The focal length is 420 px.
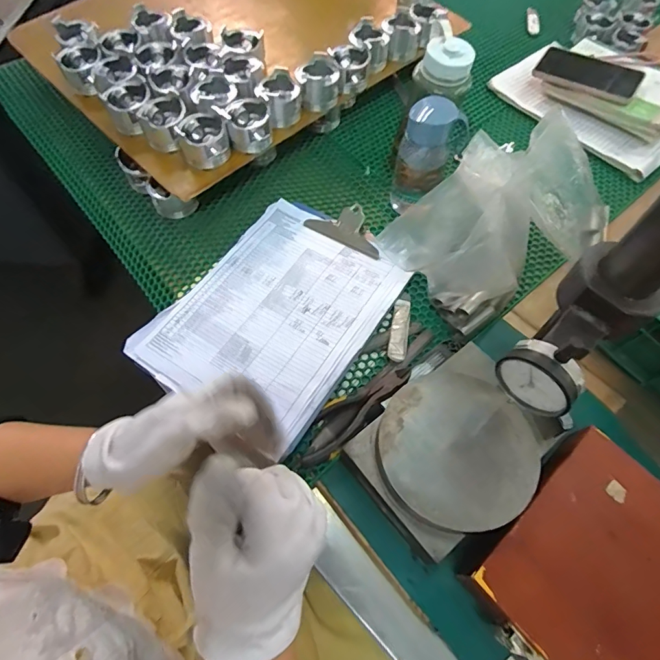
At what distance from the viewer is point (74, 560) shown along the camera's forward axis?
41.0cm

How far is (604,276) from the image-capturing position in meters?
0.308

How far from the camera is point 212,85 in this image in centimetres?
61.5

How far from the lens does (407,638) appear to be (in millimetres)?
399

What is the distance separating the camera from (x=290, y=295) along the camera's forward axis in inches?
21.46

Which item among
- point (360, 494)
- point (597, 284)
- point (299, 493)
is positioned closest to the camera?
point (299, 493)

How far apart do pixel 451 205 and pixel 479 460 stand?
245 mm

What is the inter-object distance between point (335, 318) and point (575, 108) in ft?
1.935

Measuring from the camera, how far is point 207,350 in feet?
1.655

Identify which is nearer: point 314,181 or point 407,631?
point 407,631

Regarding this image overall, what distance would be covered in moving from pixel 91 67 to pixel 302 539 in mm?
725

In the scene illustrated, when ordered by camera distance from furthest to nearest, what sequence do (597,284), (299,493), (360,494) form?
(360,494), (597,284), (299,493)

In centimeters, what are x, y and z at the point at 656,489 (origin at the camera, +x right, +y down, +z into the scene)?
(30.1, 14.7, 38.8)

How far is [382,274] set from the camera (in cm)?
55.6

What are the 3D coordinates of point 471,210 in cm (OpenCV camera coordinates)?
(14.1, -11.9, 42.0)

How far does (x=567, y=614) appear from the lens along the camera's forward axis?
0.355m

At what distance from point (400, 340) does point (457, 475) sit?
0.595 ft

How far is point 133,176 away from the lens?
2.010 ft

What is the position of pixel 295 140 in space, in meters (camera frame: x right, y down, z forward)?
(-0.058, -0.316, 0.704)

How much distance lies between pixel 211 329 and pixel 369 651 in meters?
0.400

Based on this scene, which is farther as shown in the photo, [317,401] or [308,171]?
[308,171]

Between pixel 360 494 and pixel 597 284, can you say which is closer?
pixel 597 284

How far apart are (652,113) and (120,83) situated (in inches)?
32.53
